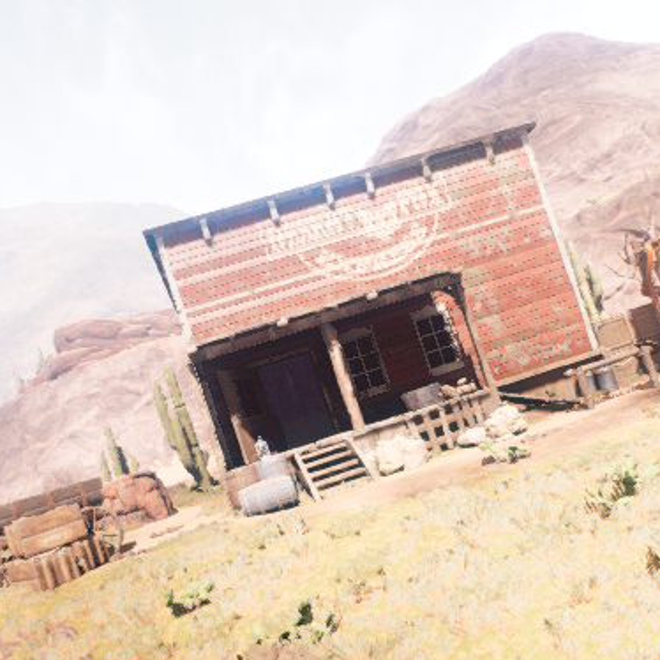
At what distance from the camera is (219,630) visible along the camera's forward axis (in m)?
5.80

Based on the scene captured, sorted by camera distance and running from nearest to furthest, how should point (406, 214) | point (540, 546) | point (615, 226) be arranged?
point (540, 546) < point (406, 214) < point (615, 226)

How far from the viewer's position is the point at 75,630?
6595mm

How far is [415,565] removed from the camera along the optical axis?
580cm

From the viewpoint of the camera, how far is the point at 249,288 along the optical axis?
14.3 metres

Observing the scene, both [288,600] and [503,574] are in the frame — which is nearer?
[503,574]

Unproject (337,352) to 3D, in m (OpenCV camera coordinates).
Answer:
(0.13, 0.54, 12.44)

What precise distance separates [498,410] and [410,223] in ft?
19.2

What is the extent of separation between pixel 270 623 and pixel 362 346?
56.7ft

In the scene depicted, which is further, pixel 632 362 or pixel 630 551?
pixel 632 362

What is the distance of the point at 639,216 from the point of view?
30380 millimetres

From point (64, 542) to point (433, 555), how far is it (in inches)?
248

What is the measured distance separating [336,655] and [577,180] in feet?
140

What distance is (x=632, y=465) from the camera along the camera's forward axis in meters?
6.41

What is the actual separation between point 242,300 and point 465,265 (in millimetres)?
5823

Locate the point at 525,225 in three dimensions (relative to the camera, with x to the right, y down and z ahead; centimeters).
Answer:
(500, -259, 1591)

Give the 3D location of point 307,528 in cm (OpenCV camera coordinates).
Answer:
(-32, 284, 772)

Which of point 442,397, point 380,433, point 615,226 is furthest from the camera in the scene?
point 615,226

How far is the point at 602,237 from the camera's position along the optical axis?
31.4 metres

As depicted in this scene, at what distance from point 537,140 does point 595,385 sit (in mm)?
36279

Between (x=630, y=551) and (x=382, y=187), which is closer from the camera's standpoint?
(x=630, y=551)

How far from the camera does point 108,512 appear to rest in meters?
10.4

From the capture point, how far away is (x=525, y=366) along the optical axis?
49.6ft
